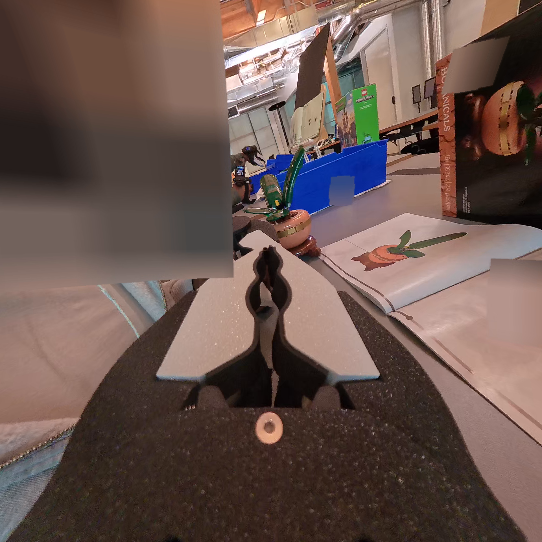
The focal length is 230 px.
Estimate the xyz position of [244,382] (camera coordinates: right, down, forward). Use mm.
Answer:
(-8, 35, 72)

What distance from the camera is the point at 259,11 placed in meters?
3.871

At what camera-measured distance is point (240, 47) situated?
3.902 m

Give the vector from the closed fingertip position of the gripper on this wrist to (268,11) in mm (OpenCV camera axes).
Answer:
(-53, -4747, 4029)

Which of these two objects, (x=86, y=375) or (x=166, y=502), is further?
(x=86, y=375)

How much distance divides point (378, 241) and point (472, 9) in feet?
20.107

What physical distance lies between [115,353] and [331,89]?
6.100 m

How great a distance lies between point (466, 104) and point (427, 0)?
6489 millimetres

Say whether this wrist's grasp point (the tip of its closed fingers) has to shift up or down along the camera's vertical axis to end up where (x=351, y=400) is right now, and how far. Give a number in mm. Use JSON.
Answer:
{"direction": "down", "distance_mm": 44}

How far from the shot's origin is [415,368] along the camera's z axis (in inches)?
2.61

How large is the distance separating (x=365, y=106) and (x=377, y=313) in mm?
980

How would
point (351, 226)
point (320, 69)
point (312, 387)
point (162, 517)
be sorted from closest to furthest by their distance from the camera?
point (162, 517)
point (312, 387)
point (351, 226)
point (320, 69)

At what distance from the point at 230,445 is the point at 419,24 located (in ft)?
22.775

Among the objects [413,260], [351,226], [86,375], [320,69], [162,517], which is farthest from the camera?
[320,69]

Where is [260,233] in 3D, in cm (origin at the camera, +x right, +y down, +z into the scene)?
(-1.0, -3.7, 22.1)

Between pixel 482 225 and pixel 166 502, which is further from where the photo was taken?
pixel 482 225

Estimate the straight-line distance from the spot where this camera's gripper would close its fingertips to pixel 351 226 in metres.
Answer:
0.334

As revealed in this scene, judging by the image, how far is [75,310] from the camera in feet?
0.710

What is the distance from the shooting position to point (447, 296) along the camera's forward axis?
8.06 inches

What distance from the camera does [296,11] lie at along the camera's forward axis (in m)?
3.836

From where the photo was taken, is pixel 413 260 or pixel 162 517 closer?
pixel 162 517

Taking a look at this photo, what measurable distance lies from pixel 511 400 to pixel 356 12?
5.882 m

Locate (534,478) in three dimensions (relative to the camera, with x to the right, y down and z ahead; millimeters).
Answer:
(115, 91, 100)

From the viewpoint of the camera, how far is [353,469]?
0.043 metres

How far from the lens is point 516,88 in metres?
0.207

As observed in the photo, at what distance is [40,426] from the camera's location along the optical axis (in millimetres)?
149

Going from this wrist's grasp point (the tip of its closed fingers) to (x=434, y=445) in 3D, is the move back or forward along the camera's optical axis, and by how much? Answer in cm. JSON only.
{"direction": "back", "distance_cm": 9.3}
